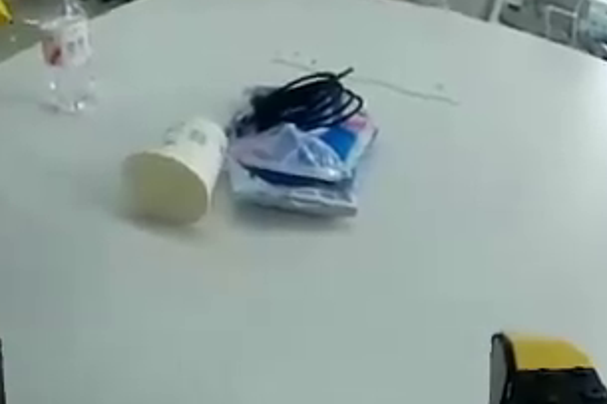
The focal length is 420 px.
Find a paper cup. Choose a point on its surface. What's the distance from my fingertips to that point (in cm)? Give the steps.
Where the fingertips would meet: at (278, 331), depth ≈ 12.8 cm
Paper cup: at (174, 174), depth ≈ 31.5 cm
Forward = object depth - fingertip depth = 31.5 - 12.8 = 18.7 cm
Right of the fingertips ≈ -6.4 cm
Down from the fingertips ≈ -4.5 cm
Distance = √(forward² + right² + down²) = √(18.7² + (-6.4)² + (-4.5)²) = 20.3 cm
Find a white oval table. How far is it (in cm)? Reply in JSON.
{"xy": [560, 229], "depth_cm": 32.0}
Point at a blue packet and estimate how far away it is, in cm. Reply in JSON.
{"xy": [303, 154], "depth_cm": 36.2}
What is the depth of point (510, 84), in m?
0.597
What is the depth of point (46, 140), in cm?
43.8
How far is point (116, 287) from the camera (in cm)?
28.0
